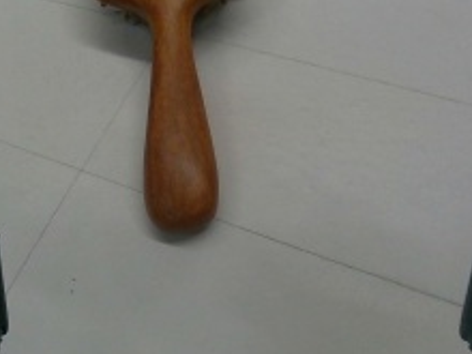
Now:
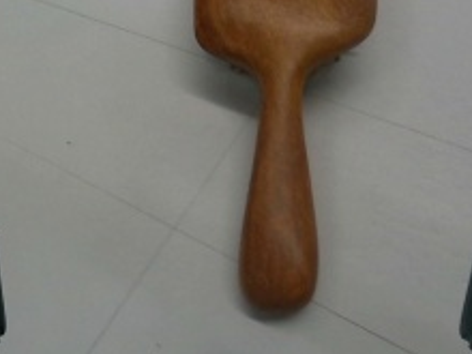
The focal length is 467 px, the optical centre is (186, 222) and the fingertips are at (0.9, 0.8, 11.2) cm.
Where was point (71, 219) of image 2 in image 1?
out of view
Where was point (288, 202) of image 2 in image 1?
[183, 126]
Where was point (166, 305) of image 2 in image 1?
[78, 241]
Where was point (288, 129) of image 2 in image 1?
[179, 61]
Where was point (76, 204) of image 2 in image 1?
out of view
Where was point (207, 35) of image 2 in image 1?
out of view
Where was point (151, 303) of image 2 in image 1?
[63, 241]
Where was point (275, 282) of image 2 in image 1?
[177, 199]
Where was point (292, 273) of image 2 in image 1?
[193, 189]
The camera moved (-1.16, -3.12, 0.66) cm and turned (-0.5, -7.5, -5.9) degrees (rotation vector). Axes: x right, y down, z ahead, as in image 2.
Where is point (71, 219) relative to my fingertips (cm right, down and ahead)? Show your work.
In image 1: out of view, so can't triangulate
Depth ≈ 21.9 cm
Right of the camera = (x − centre x) × depth / focal length = (71 − 186) × 21.9 / 467 = -5.4 cm
Down from the camera = (y − centre y) × depth / focal length = (219 − 222) × 21.9 / 467 = -0.1 cm
Offset = (right, down, depth) − fingertips = (-5.4, -0.1, 21.9) − (0.9, 0.8, 11.2) = (-6.3, -0.9, 10.7) cm
Would the fingertips close on that exact spot? no
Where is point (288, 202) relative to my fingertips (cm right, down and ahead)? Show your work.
In image 1: (183, 126)
Lens distortion: small
With the camera's turn undone = (183, 126) rotated by (0.5, 7.5, 5.9) degrees = (255, 124)
Shift in y = 124 − 202 = -78 px
Pixels from centre = 124 − 222 = -98 px
Depth = (focal length × move down − pixels from centre × move ahead) / shift = (467 × (-3.12) − (-98) × 0.66) / (-78) = (-1457.04 − (-64.68)) / (-78) = -1392.36 / (-78) = 17.9 cm
Right of the camera = (x − centre x) × depth / focal length = (288 − 186) × 17.9 / 467 = 3.9 cm
Down from the camera = (y − centre y) × depth / focal length = (202 − 222) × 17.9 / 467 = -0.8 cm
Offset = (right, down, depth) − fingertips = (3.9, -0.8, 17.9) − (0.9, 0.8, 11.2) = (3.0, -1.6, 6.7) cm
Would the fingertips close on that exact spot? no
